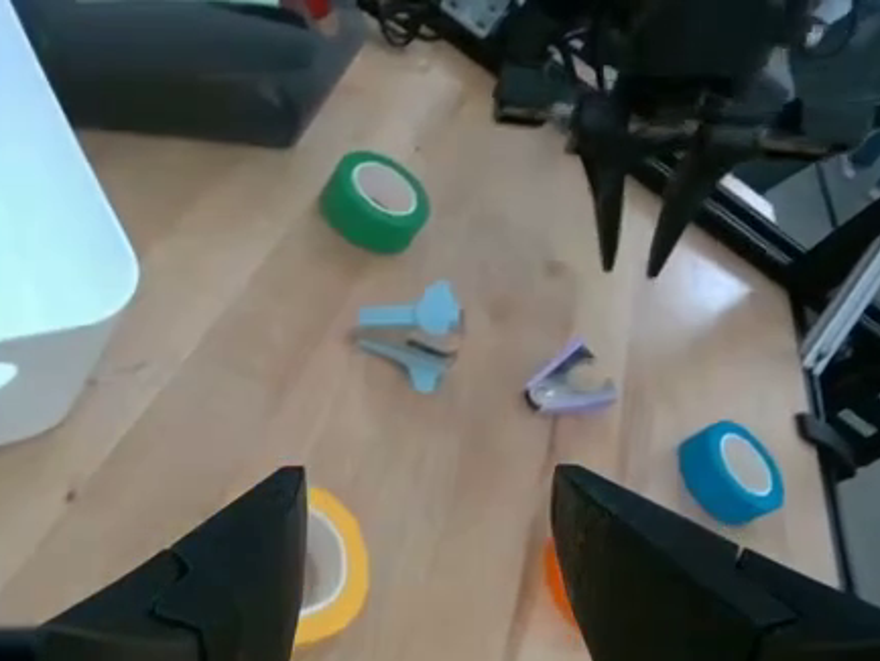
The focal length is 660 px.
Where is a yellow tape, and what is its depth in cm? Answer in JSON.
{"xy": [340, 570], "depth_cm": 24.7}
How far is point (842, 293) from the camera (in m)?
0.589
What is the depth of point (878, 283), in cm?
58.1
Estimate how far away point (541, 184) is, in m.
0.532
